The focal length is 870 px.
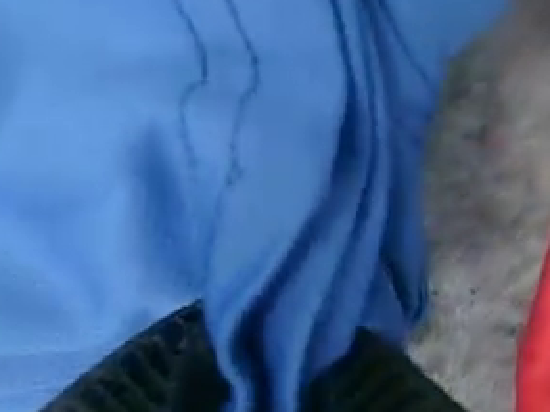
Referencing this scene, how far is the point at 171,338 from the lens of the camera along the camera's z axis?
0.124 m

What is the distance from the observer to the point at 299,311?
12.1cm

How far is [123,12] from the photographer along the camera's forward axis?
13.0 cm

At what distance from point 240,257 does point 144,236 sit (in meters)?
0.025

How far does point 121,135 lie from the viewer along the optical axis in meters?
0.137

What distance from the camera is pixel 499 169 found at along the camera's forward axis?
147mm

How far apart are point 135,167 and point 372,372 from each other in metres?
0.050

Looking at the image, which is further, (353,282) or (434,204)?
(434,204)

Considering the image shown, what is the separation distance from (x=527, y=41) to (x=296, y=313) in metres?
0.057

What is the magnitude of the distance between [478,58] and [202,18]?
0.045 meters

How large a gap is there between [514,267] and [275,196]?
0.057 metres

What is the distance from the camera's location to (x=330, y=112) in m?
0.120

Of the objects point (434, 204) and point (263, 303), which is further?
point (434, 204)

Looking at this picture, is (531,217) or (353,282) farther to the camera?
(531,217)

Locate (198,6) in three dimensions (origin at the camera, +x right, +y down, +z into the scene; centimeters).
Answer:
(-1.1, -2.9, 12.5)

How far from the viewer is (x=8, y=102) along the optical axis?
13.8 cm

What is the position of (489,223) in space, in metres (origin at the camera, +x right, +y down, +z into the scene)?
(0.038, 0.003, 0.152)

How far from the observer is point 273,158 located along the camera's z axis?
12.2 centimetres

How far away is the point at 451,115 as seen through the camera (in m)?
0.144

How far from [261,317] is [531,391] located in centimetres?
6.2

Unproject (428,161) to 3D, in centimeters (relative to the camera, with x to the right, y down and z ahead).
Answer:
(2.6, -0.8, 14.8)
